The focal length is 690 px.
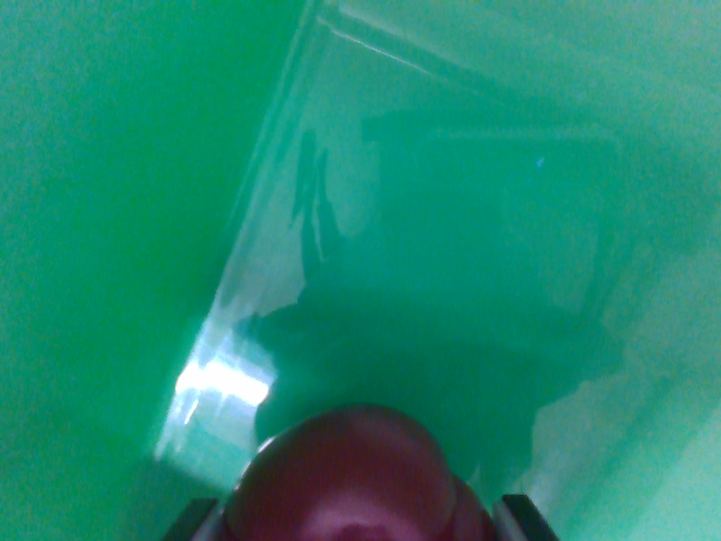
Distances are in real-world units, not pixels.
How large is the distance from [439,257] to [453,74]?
0.039 meters

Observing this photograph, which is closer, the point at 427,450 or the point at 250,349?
the point at 427,450

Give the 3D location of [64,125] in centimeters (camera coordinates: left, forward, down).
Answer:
(4.1, 9.4, -2.1)

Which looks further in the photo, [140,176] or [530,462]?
[530,462]

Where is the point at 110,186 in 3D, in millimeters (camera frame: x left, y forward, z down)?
(40, 109, -14)

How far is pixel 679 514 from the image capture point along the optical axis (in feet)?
0.508

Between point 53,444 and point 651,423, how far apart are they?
0.122m

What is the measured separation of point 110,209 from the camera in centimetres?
11.1

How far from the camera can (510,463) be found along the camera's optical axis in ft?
0.515

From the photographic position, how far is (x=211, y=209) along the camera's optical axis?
143mm

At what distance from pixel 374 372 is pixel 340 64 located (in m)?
0.068

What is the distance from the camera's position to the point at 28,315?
0.340 feet

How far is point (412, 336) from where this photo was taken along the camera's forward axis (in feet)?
0.508

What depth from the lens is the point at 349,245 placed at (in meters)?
0.153

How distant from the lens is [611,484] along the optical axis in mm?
155

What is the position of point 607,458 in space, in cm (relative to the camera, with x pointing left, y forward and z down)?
(-5.4, 15.4, 4.0)

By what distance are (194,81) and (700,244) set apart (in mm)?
106

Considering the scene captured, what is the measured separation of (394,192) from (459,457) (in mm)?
62

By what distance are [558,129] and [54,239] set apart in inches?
3.88

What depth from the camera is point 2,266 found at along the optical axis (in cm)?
9.4
